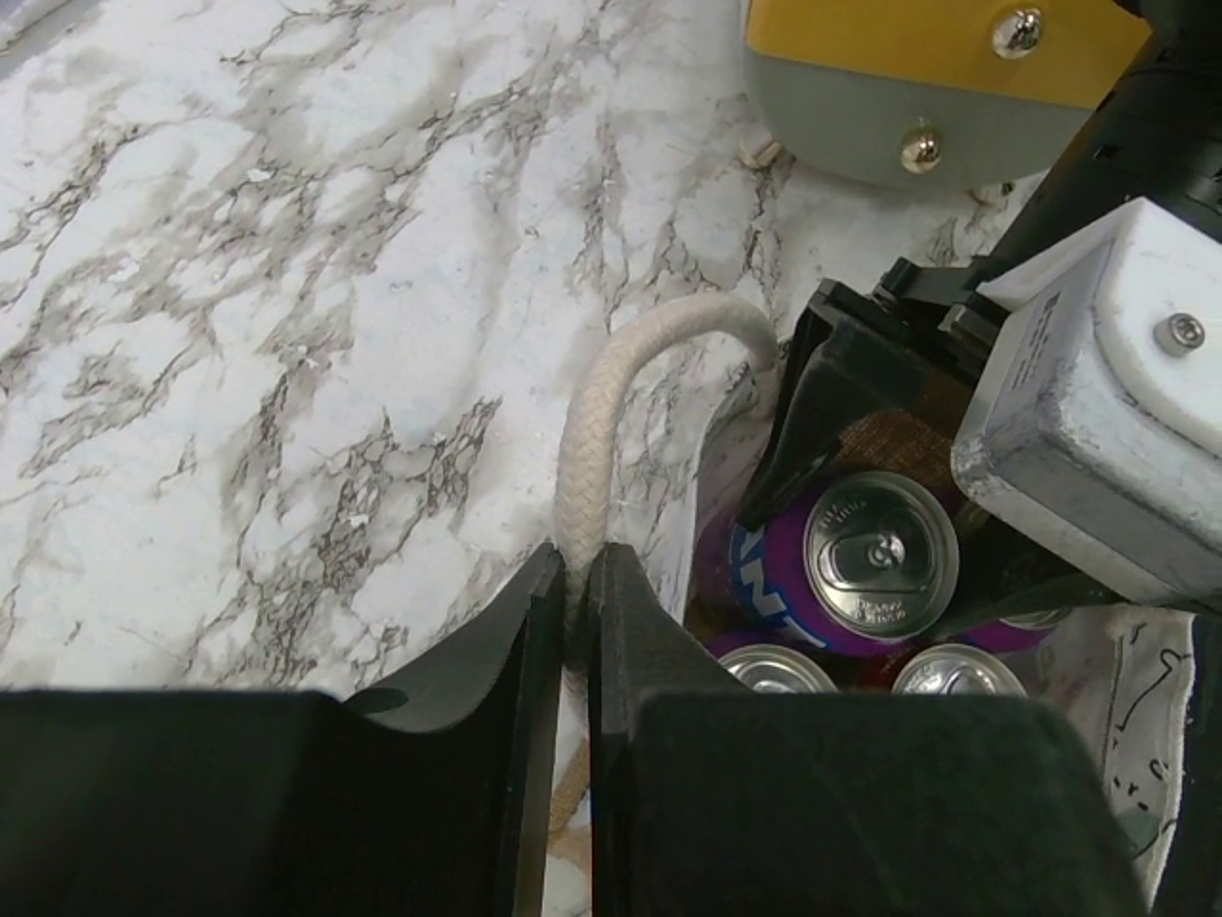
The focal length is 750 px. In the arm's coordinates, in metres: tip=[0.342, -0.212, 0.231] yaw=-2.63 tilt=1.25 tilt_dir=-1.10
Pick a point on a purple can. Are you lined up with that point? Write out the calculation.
Purple can: pixel (850, 572)
Going straight down, the gripper lands at: (581, 561)
Offset right in the image ≈ 0.092 m
Offset up in the image ≈ 0.018 m
Image right, in the arm's axes = (cos(yaw), sin(yaw)) = (cos(-2.63), sin(-2.63)) = (-0.872, -0.490)
Image up, in the arm's axes = (-sin(yaw), cos(yaw)) = (0.490, -0.872)
Move = offset right × image right + offset up × image up = 0.092 × (-0.872, -0.490) + 0.018 × (0.490, -0.872) = (-0.071, -0.061) m
Goal = tip + move = (0.342, -0.212) + (-0.071, -0.061) = (0.271, -0.273) m
Distance to move = √((-0.071)² + (-0.061)²) = 0.094 m
Lined up (within 0.02 m)? 0.094 ≥ 0.02, so no
